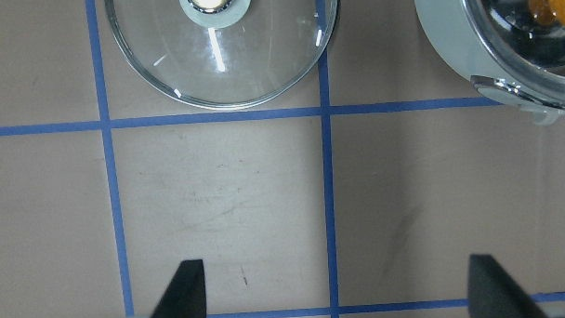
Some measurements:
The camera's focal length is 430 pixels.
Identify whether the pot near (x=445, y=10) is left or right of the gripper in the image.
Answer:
From what I can see, right.
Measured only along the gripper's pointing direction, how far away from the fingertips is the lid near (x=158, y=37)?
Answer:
Something like 30.5 centimetres.
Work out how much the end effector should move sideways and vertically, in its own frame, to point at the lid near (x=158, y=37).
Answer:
Go 16.2 centimetres to the left and 10.5 centimetres up.
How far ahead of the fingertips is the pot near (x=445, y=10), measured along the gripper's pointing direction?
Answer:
I'd say 21.1 centimetres.
